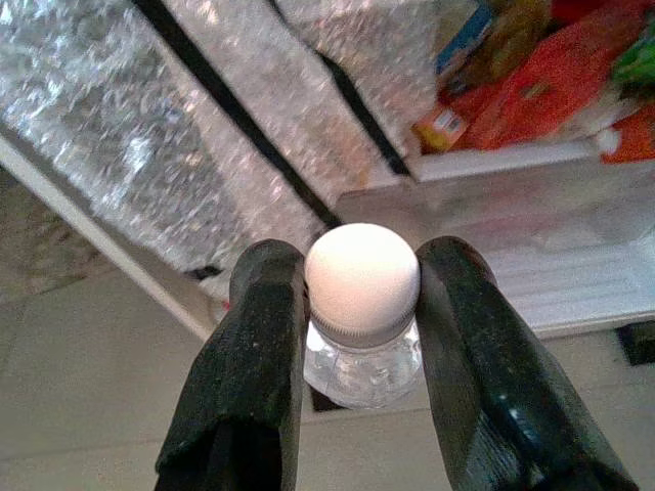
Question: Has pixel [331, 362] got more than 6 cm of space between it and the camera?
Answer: Yes

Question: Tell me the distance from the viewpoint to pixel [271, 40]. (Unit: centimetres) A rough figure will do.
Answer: Looks like 20 cm.

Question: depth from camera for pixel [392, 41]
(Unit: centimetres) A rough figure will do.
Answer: 29 cm, roughly.

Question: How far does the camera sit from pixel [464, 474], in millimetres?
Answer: Its depth is about 65 mm.

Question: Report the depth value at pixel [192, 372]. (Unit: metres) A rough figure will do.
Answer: About 0.06 m.

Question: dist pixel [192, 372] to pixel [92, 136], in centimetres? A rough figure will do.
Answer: Around 16 cm, point to point.

